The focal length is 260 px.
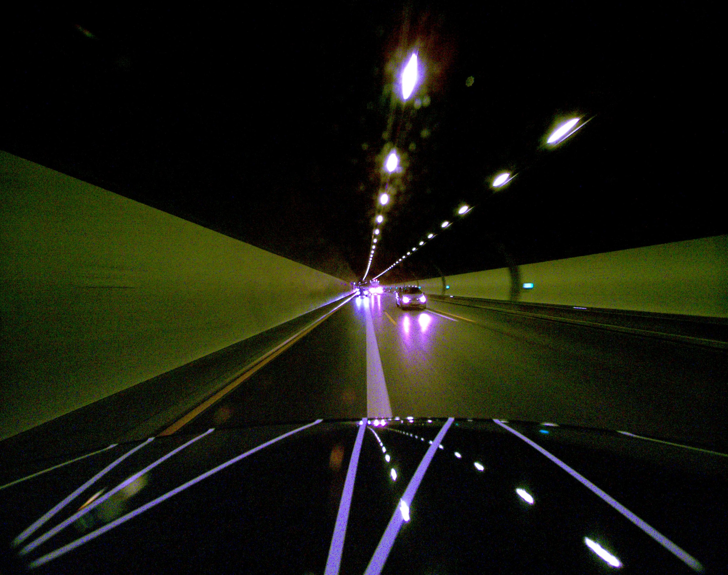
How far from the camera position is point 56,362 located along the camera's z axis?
318cm

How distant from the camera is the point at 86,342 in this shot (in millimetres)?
3560

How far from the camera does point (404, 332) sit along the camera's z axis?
8943 mm

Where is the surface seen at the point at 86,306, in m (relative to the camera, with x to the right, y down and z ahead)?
(-3.95, 0.23, 3.61)

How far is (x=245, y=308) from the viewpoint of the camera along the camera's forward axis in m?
8.25

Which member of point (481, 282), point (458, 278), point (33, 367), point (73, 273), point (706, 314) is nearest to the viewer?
point (33, 367)

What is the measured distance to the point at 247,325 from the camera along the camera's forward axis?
315 inches

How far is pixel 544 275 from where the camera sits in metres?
18.4

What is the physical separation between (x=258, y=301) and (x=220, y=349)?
10.0 feet

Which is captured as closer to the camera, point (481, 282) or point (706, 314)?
point (706, 314)

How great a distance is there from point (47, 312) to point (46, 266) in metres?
0.57

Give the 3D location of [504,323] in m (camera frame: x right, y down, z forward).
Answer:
(5.43, 1.31, 9.99)

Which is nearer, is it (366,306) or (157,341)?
(157,341)

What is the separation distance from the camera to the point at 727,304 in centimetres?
904

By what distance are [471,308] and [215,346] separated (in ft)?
49.1

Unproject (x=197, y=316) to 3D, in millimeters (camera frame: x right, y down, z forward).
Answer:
(-3874, 603, 5876)

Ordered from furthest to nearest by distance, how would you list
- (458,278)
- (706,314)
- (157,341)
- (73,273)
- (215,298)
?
(458,278), (706,314), (215,298), (157,341), (73,273)

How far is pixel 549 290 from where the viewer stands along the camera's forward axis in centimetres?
1792

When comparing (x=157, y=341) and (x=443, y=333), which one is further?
(x=443, y=333)

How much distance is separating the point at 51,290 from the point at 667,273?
60.6 feet

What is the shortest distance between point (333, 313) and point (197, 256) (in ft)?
38.0

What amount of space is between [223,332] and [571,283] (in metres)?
19.1

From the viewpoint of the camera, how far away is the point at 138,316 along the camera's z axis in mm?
4395
